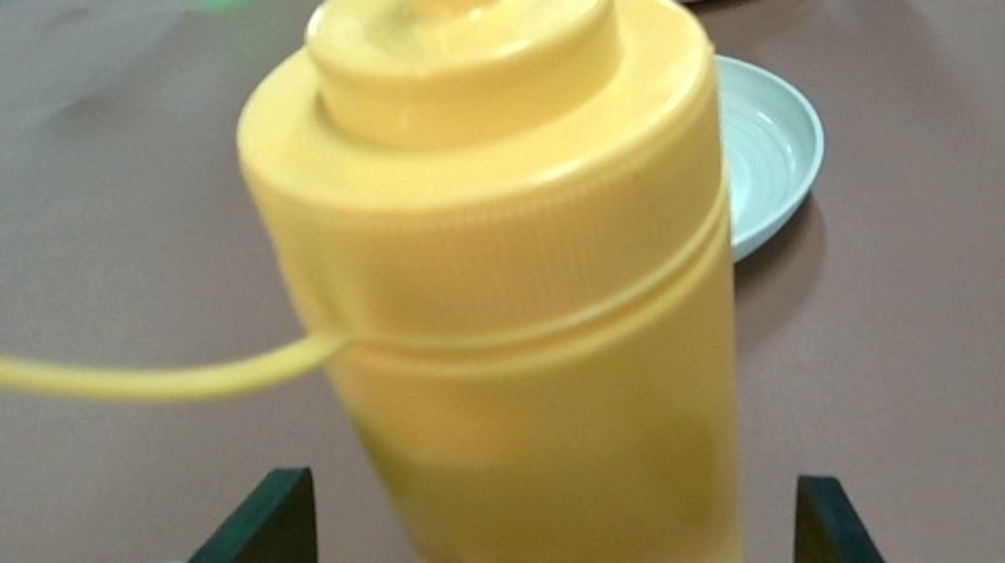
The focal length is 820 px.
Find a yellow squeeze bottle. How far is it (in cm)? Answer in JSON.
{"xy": [482, 161], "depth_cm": 8.6}
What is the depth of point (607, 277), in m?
0.091
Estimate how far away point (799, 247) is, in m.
0.330
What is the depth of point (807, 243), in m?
0.332
